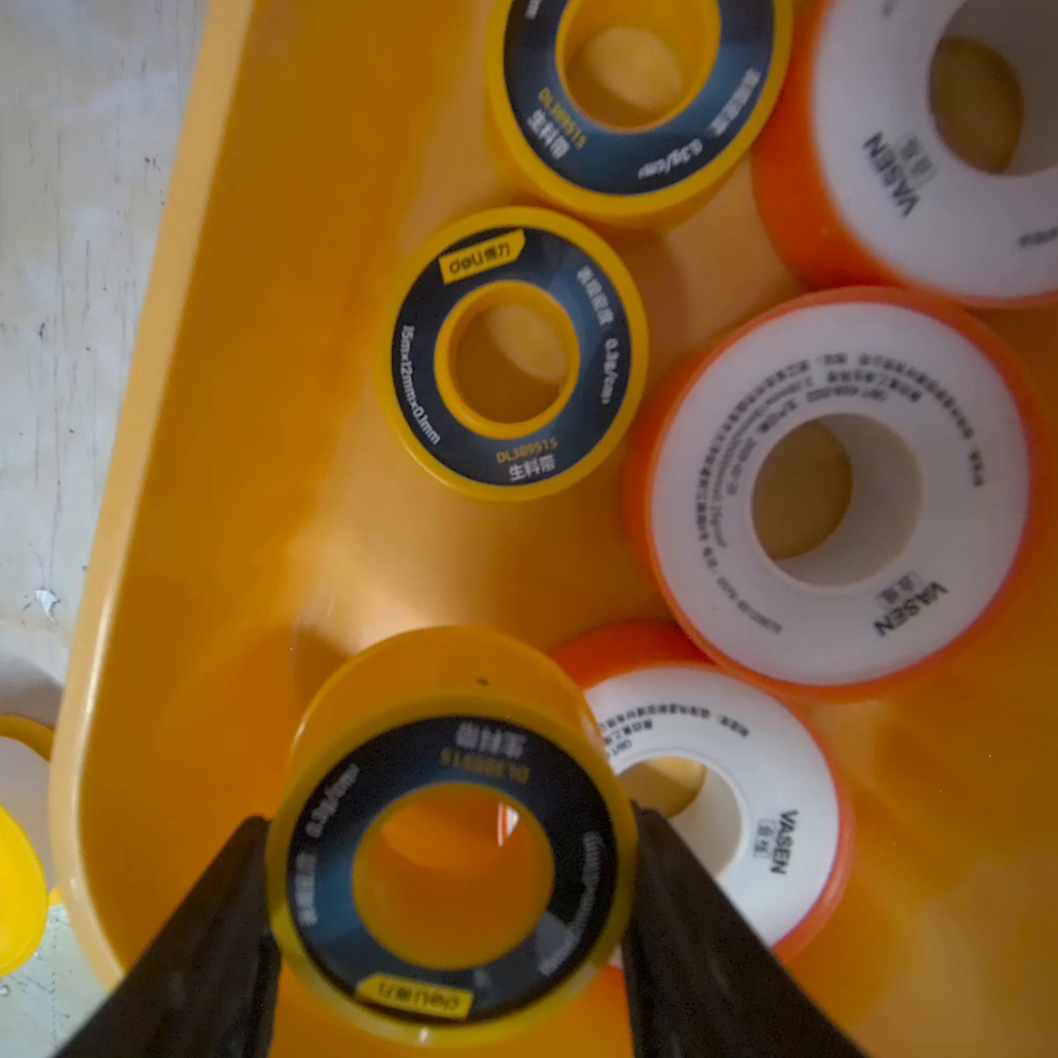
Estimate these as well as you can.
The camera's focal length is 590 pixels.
Find the true width of the black-and-yellow roll seen at (522, 262). Report lengths in inches. A rough figure will do. Spell it out.
=> Two inches.
